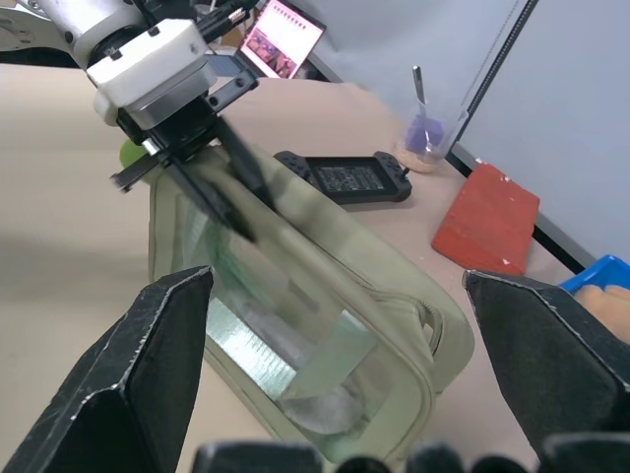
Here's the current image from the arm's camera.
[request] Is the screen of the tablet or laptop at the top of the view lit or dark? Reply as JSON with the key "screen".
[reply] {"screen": "lit"}
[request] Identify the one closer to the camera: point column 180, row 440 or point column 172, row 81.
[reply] point column 180, row 440
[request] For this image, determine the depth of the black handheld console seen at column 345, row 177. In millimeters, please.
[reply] around 552 millimetres
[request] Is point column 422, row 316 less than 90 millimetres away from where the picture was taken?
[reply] no
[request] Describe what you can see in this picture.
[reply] Another robot arm's gripper reaches over a pale green bag with clear panels on a light tabletop, with a black handheld device, a red flat item, a clear cup holding utensils and a lit screen around it.
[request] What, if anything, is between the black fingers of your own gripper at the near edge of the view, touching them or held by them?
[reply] Nothing that can be seen
